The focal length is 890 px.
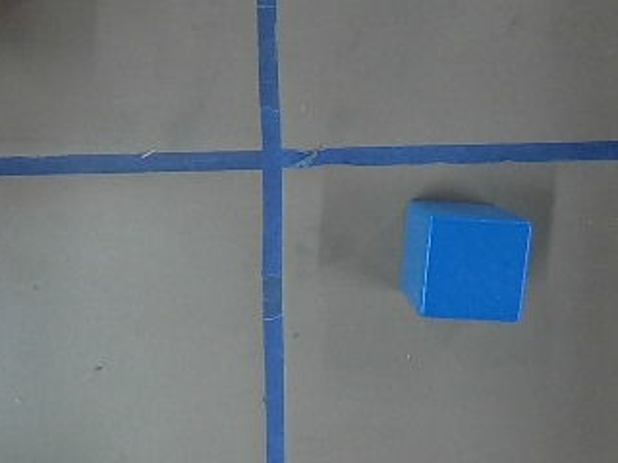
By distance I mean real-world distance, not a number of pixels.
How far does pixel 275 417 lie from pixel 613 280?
0.195 meters

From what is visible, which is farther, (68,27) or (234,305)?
(234,305)

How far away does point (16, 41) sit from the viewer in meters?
0.438

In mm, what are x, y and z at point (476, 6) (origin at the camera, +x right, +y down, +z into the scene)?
(84, -114, 455)

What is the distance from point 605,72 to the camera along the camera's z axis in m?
0.466

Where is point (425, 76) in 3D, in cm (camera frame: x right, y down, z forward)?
(5.9, -7.9, 45.9)

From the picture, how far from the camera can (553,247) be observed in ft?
1.579

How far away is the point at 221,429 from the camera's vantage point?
48.5 cm

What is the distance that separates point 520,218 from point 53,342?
255mm

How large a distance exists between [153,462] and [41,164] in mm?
172

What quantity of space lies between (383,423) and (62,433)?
174 millimetres

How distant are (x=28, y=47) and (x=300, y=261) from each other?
0.582 ft

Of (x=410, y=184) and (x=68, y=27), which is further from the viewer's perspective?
(x=410, y=184)

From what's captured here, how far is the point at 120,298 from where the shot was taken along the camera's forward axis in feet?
1.532

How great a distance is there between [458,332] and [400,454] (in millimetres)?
75

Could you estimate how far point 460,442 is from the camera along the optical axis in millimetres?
497

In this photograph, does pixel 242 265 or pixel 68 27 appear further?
pixel 242 265

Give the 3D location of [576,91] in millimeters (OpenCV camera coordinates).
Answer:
(137, -72, 467)

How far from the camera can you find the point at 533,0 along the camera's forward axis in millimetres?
457

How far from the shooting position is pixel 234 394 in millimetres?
482

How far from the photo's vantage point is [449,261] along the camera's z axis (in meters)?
0.429
